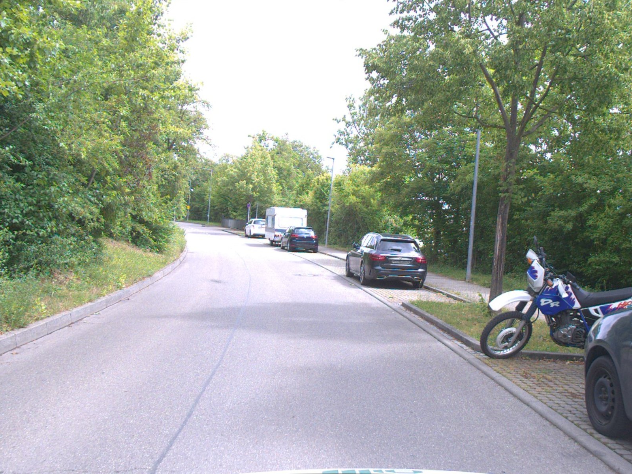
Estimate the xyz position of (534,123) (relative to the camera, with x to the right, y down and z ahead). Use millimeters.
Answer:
(4035, -1990, 11618)

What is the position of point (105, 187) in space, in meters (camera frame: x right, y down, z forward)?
(-4.70, -1.06, 14.45)

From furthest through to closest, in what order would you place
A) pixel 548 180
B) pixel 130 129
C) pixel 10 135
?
pixel 548 180 > pixel 130 129 > pixel 10 135

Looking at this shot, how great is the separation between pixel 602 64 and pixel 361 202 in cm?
2820

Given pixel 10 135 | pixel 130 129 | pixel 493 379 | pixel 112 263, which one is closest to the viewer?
pixel 493 379

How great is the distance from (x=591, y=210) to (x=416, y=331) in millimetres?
9217

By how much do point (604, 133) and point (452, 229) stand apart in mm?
16312

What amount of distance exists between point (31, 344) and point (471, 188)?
1704cm

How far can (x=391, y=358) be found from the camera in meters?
7.94

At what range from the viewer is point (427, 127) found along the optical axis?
509 inches

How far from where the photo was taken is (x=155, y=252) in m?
23.7

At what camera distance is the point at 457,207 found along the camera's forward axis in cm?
2533

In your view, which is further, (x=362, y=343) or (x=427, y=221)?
(x=427, y=221)

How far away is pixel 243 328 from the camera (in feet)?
33.8

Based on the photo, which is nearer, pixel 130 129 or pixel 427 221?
pixel 130 129

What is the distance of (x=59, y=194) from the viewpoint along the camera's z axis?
34.9 ft

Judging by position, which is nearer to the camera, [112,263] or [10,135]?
[10,135]

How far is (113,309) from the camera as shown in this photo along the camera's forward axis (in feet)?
40.0

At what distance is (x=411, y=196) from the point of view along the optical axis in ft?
89.6

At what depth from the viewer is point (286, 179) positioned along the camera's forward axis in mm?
76891

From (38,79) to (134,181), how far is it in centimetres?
539

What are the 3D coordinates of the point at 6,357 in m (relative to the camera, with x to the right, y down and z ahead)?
(-3.62, 1.34, 7.61)

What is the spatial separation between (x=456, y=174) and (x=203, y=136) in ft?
34.6
